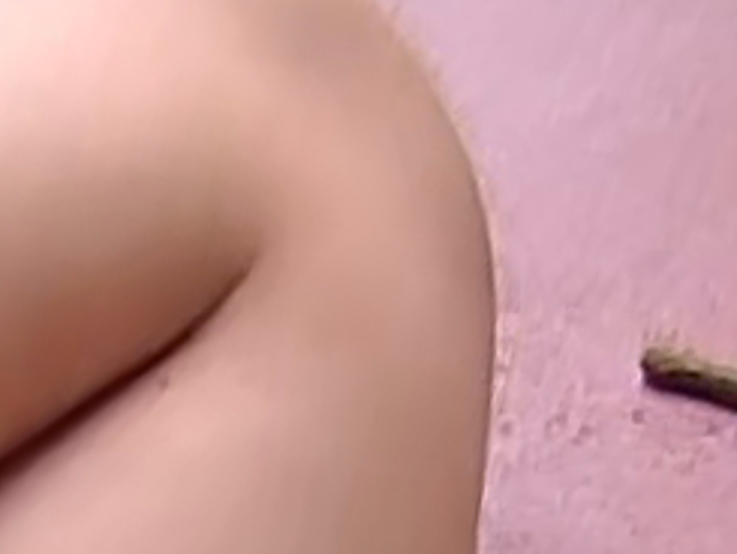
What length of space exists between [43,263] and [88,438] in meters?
0.027

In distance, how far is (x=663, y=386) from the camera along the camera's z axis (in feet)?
1.640

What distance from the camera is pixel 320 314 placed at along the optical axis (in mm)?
339

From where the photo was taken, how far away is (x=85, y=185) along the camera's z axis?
32.6 cm

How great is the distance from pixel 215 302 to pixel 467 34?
267 mm

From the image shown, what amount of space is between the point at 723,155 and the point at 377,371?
9.46 inches

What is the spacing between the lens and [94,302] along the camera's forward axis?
13.03 inches

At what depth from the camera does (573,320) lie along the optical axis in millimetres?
518

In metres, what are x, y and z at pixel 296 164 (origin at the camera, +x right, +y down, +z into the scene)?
(-0.012, -0.018, 0.347)

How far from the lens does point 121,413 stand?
0.329m

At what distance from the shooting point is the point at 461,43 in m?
0.593

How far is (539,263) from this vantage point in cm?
53.1

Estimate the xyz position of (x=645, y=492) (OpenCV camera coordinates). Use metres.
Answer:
(0.063, 0.049, 0.481)

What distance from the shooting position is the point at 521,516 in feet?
1.562

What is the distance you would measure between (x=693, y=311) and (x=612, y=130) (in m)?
0.068

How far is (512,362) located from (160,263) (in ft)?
0.609

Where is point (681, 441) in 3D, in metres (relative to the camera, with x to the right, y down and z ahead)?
(0.073, 0.038, 0.491)
